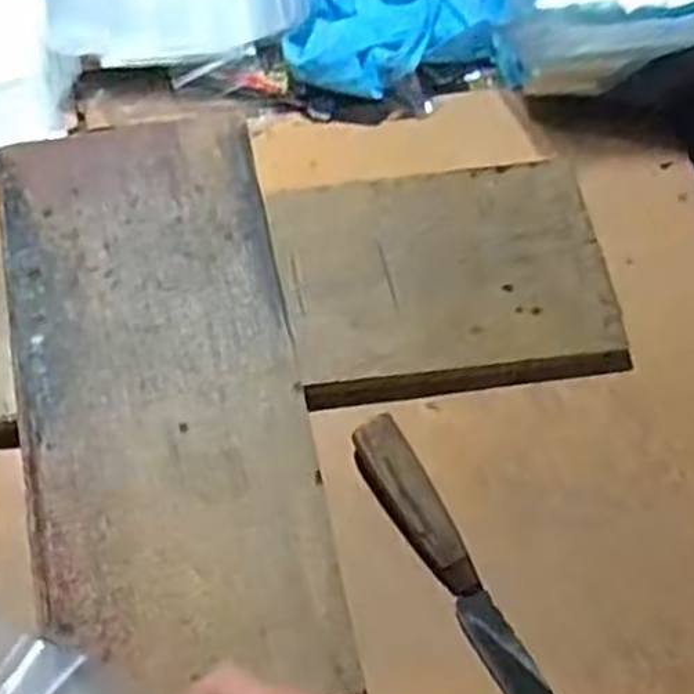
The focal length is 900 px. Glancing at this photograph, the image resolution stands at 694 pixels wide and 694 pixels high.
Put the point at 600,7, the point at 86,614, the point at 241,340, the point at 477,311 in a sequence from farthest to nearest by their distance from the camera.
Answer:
the point at 600,7, the point at 477,311, the point at 241,340, the point at 86,614

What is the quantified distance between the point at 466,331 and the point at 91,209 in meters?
0.271

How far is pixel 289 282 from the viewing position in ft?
2.091

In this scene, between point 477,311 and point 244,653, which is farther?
point 477,311

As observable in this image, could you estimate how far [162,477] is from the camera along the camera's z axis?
542 millimetres

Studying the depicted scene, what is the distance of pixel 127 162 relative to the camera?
0.623 m

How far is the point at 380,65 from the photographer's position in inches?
28.44

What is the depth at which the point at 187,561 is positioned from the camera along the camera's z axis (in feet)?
1.725

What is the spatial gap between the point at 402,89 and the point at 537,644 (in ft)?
1.387

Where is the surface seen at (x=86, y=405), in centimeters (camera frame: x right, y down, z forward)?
(-16.4, 3.7, 54.9)

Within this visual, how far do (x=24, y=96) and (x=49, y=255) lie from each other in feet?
0.588

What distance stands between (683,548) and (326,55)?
42.9cm

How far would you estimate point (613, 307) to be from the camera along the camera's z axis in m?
0.689

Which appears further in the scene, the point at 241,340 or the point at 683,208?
the point at 683,208

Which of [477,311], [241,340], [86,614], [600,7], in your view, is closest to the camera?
[86,614]

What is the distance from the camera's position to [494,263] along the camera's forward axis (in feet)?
2.213

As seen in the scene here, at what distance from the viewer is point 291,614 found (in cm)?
52.2

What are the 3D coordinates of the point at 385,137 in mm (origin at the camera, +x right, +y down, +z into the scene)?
(26, -166, 756)

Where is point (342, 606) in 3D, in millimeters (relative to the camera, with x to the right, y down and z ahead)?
(-4, 153, 529)

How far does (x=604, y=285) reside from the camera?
69.7 cm

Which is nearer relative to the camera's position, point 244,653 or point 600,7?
point 244,653

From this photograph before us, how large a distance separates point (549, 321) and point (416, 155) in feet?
0.588

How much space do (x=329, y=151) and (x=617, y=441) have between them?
12.20 inches
